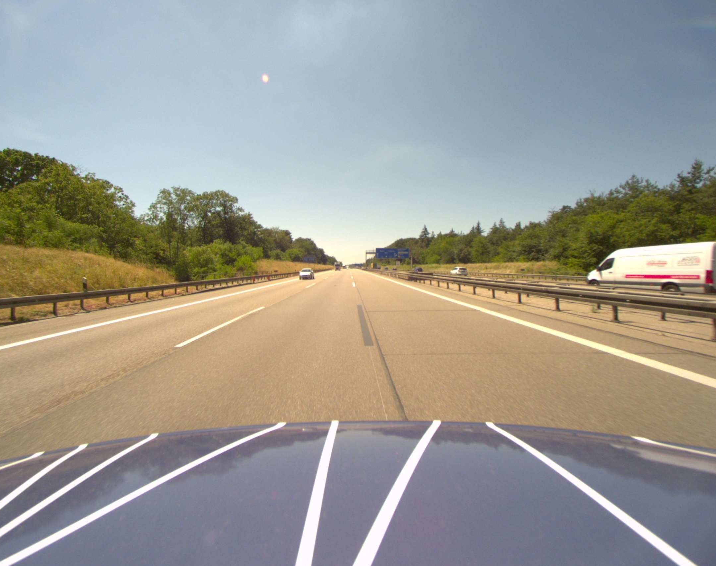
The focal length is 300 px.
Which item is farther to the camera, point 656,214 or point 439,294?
point 656,214

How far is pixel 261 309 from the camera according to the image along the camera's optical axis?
12.0 metres

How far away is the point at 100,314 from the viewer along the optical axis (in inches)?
442

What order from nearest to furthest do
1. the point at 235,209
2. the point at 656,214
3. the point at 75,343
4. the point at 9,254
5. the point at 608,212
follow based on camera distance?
the point at 75,343
the point at 9,254
the point at 656,214
the point at 608,212
the point at 235,209

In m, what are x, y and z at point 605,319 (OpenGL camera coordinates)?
(7.32, -1.06, -9.70)

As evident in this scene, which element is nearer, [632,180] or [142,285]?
[142,285]

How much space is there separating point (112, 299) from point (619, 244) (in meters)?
53.5

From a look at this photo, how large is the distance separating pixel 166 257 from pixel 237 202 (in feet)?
106

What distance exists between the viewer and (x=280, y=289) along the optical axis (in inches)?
900

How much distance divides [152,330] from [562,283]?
43.6 m

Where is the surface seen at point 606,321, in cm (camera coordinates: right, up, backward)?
(704, -107, -930)

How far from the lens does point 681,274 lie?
1497cm

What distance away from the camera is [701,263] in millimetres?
14235

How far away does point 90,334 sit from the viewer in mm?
7532

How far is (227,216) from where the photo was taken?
70.4 m

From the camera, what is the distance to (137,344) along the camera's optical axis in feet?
21.4

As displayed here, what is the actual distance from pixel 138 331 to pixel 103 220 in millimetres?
23315

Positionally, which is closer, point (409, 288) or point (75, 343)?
point (75, 343)

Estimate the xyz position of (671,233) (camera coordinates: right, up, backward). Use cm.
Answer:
(4107, 670, -4298)

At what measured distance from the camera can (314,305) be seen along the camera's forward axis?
42.4 feet

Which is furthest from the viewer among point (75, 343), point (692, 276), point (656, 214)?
point (656, 214)

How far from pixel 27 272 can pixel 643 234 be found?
57745mm

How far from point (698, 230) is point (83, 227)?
66.7 meters
